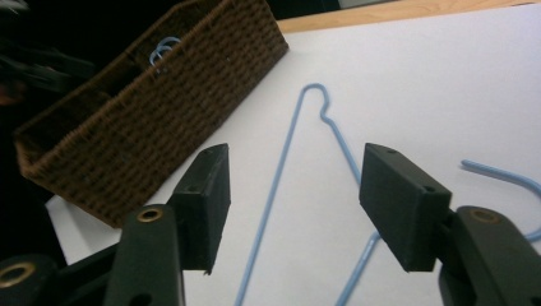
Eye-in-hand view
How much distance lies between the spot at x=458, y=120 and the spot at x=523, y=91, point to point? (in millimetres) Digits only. 51
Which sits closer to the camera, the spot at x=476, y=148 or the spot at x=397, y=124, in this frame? spot at x=476, y=148
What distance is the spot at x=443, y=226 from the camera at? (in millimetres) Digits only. 71
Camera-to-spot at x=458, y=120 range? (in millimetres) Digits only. 229
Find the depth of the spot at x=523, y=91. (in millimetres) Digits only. 219
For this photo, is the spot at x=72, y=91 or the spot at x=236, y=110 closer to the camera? spot at x=236, y=110
